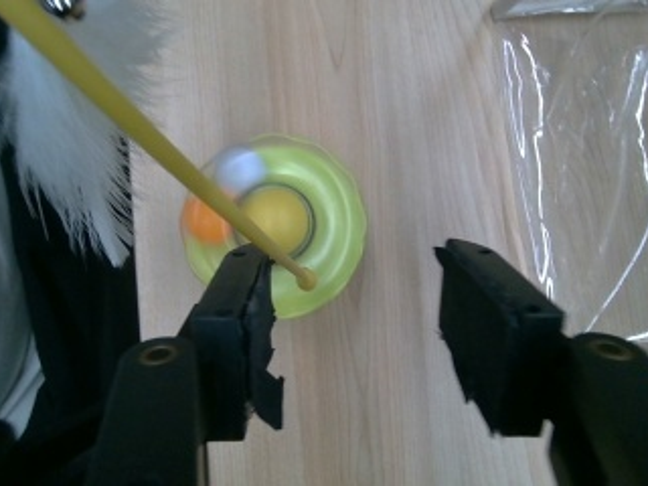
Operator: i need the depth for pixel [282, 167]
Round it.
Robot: 20 centimetres
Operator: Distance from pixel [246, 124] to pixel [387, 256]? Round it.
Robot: 11 centimetres
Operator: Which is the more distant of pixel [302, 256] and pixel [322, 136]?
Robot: Pixel [322, 136]
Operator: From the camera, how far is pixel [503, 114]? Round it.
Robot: 28 centimetres
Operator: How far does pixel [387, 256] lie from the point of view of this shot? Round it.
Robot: 26 centimetres
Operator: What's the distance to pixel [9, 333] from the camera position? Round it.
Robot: 26 centimetres
